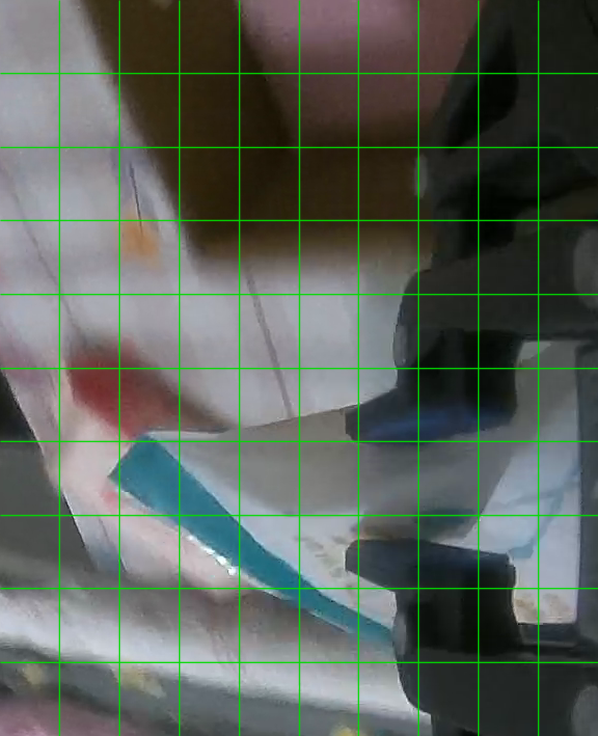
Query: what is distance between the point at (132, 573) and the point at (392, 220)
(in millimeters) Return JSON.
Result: {"estimate_mm": 548}
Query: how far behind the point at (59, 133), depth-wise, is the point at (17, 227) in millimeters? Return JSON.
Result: {"estimate_mm": 75}
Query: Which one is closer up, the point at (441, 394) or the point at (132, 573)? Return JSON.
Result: {"estimate": "point at (441, 394)"}
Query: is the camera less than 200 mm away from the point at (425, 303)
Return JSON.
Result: {"estimate": true}
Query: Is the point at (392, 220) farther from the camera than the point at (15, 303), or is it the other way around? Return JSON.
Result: {"estimate": "point at (15, 303)"}
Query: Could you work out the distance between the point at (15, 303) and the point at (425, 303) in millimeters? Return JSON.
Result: {"estimate_mm": 512}
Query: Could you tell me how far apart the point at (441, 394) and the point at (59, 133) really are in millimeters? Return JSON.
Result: {"estimate_mm": 387}
